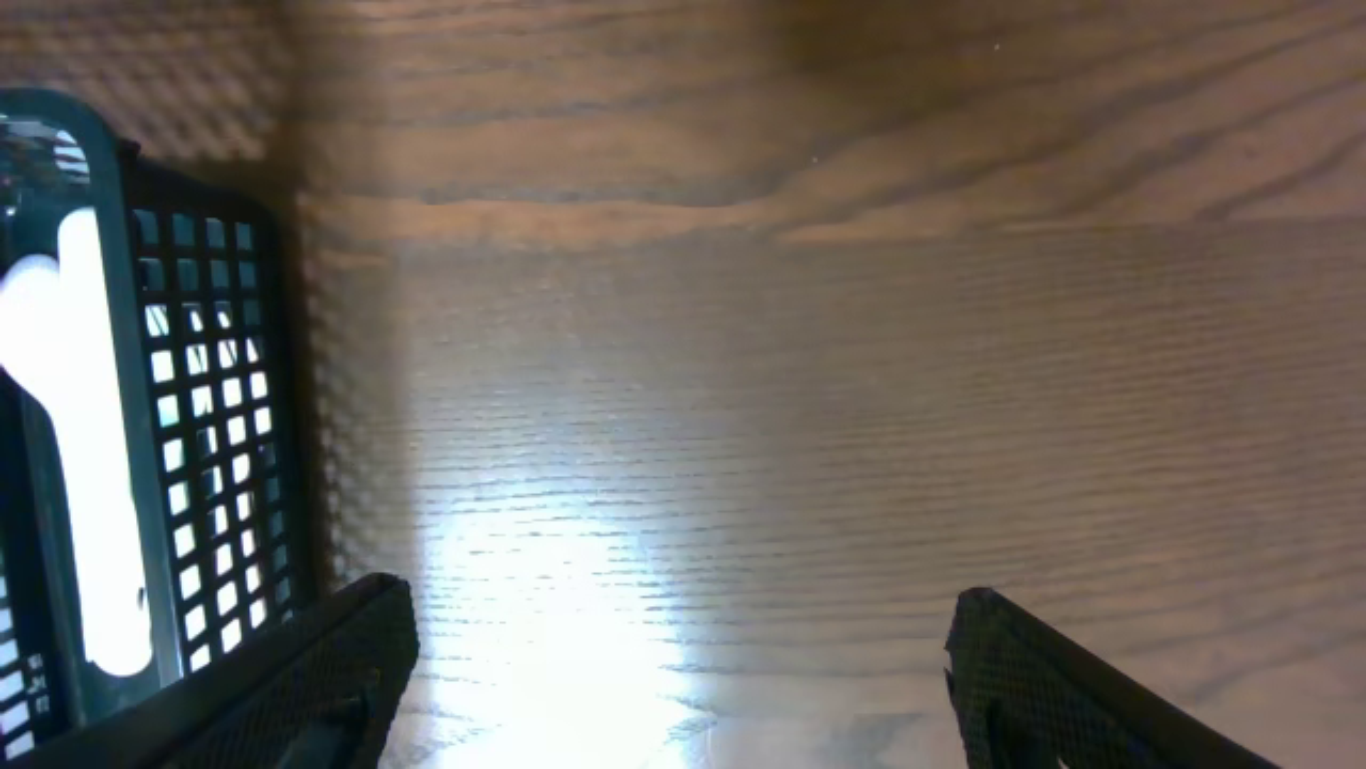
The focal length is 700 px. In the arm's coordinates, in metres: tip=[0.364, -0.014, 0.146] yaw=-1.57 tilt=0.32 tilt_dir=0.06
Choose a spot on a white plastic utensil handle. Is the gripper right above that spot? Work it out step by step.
White plastic utensil handle: pixel (54, 306)
Where the gripper would land: (687, 429)
Offset right in the picture ≈ -0.221 m
Offset up in the picture ≈ 0.043 m
Picture right, in the arm's axes = (cos(yaw), sin(yaw)) = (cos(-1.57), sin(-1.57)) = (0.001, -1.000)
Picture up, in the arm's axes = (-sin(yaw), cos(yaw)) = (1.000, 0.001)
Move = offset right * picture right + offset up * picture up = -0.221 * (0.001, -1.000) + 0.043 * (1.000, 0.001) = (0.043, 0.221) m
Target = tip + move = (0.364, -0.014) + (0.043, 0.221) = (0.407, 0.207) m
Distance to move = sqrt(0.043^2 + 0.221^2) = 0.225 m
Lined up (within 0.02 m)? 0.225 >= 0.02, so no
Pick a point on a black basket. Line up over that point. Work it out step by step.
Black basket: pixel (186, 236)
Where the gripper would land: (687, 429)
Offset right in the picture ≈ -0.139 m
Offset up in the picture ≈ 0.063 m
Picture right, in the arm's axes = (cos(yaw), sin(yaw)) = (cos(-1.57), sin(-1.57)) = (0.001, -1.000)
Picture up, in the arm's axes = (-sin(yaw), cos(yaw)) = (1.000, 0.001)
Move = offset right * picture right + offset up * picture up = -0.139 * (0.001, -1.000) + 0.063 * (1.000, 0.001) = (0.063, 0.139) m
Target = tip + move = (0.364, -0.014) + (0.063, 0.139) = (0.427, 0.125) m
Distance to move = sqrt(0.063^2 + 0.139^2) = 0.153 m
Lined up already (within 0.02 m)? 0.153 >= 0.02, so no
